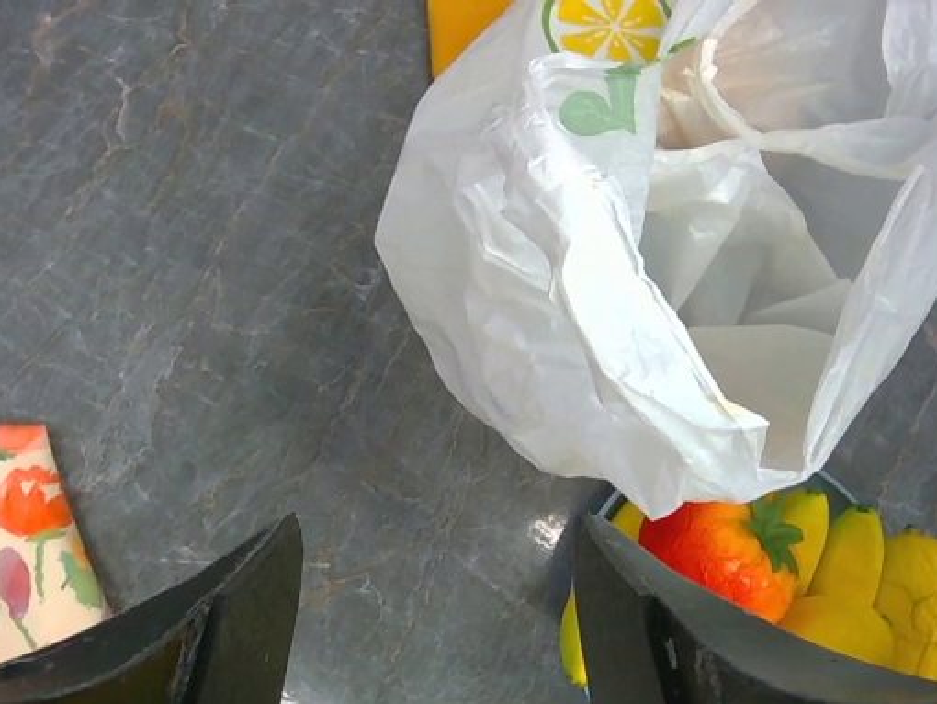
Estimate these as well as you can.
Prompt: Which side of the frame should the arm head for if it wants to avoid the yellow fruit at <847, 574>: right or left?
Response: Left.

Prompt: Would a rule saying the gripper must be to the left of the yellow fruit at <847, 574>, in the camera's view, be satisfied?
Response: Yes.

